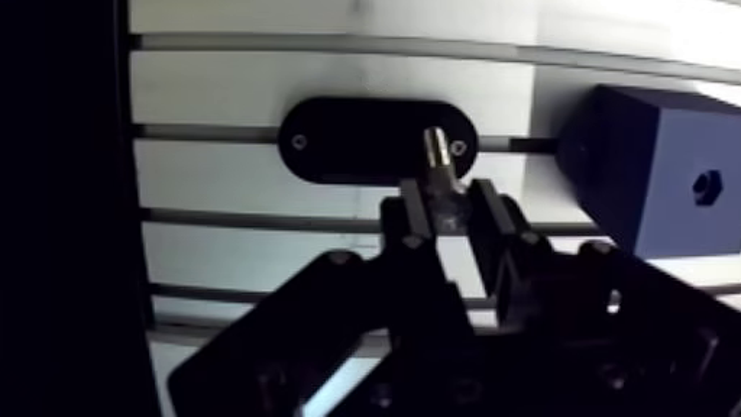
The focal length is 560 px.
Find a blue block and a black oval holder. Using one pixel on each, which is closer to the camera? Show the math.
Blue block: at (660, 146), depth ≈ 22.3 cm
Black oval holder: at (350, 138), depth ≈ 28.0 cm
Depths: 22.3 < 28.0
Answer: blue block
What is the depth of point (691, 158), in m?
0.23
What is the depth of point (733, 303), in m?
0.33
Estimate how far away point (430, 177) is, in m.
0.18
